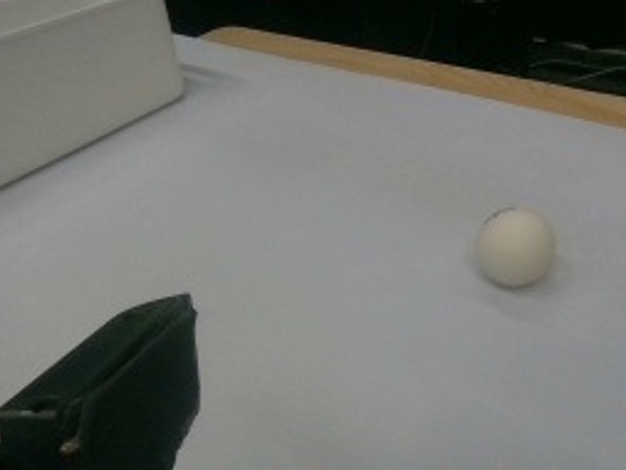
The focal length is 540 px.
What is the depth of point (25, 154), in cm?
39.6
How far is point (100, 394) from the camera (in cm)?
6.3
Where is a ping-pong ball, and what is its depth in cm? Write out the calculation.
Position in the image: (518, 238)
Edge pixels: (478, 247), (555, 247)
Size in pixels = 555 - 478 = 77 px
Physical size ~ 3.8 cm
Distance from the camera = focal length * physical size / size in pixels = 540 * 3.8 / 77 = 26.6 cm
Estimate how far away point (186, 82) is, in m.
0.52
